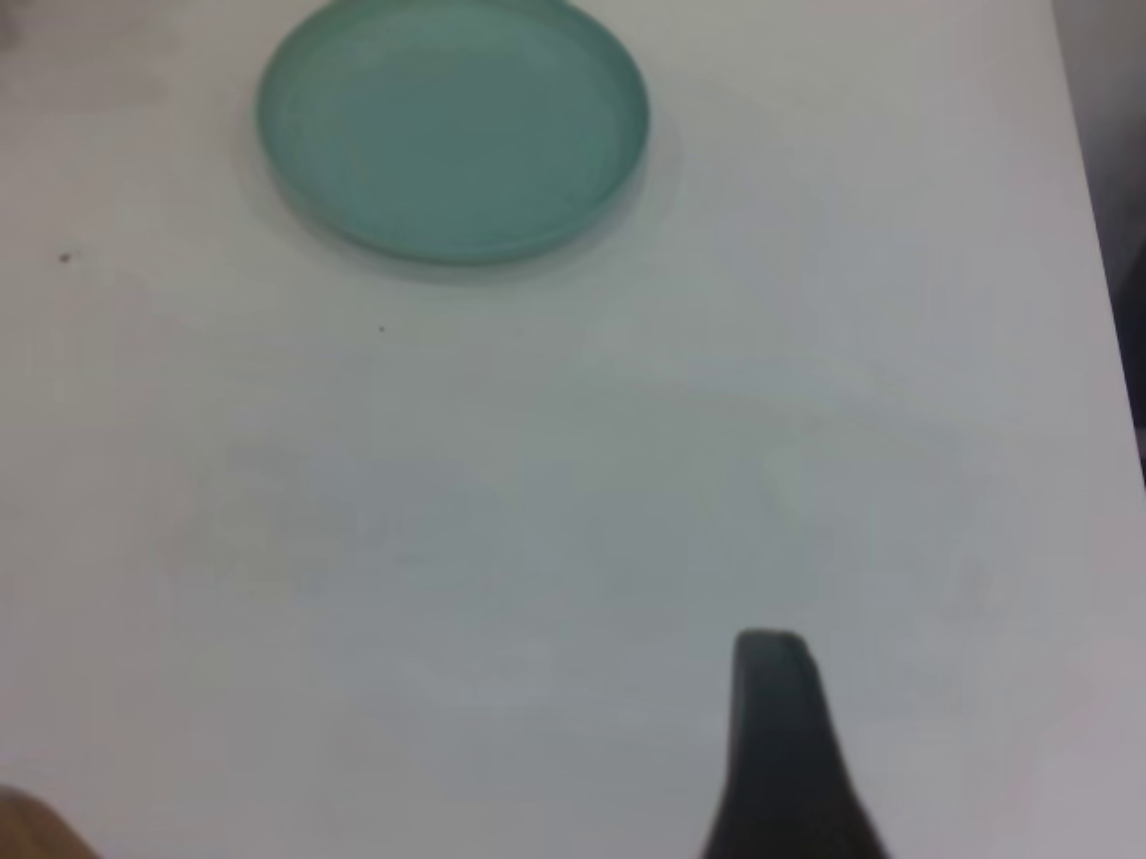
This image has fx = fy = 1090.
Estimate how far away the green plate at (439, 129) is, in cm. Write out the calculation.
Real span ≈ 20.4 cm
Edges: (260, 131), (647, 131)
Span in pixels = 647 − 260 = 387 px
Distance = focal length × real span / span in pixels = 1090 × 20.4 / 387 = 57.5 cm
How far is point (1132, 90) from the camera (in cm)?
87.7
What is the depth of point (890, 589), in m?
0.474
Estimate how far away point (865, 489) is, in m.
0.498
